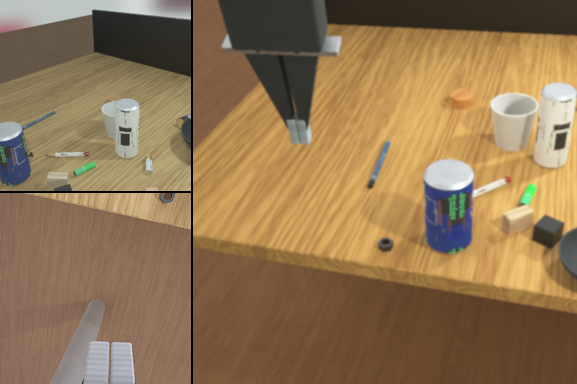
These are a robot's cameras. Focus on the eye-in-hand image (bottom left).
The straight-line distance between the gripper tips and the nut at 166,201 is 26.4 centimetres.
